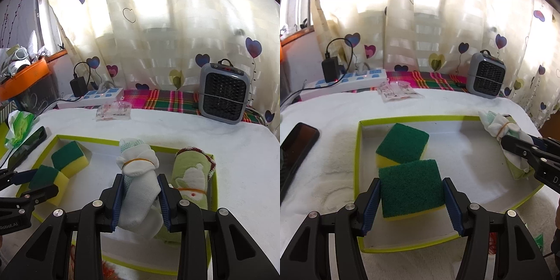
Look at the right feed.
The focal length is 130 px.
the lime-edged tray located at (x=357, y=155) distance to camera: 13.0 cm
the green-and-yellow sponge located at (x=411, y=189) to the spot at pixel (x=425, y=53) dist: 41.8 cm
the green-and-yellow sponge located at (x=411, y=189)-the spot at pixel (x=495, y=148) closer to camera: the green-and-yellow sponge located at (x=411, y=189)
line length the spot at pixel (x=495, y=148) to the lime-edged tray located at (x=357, y=155): 21.8 cm
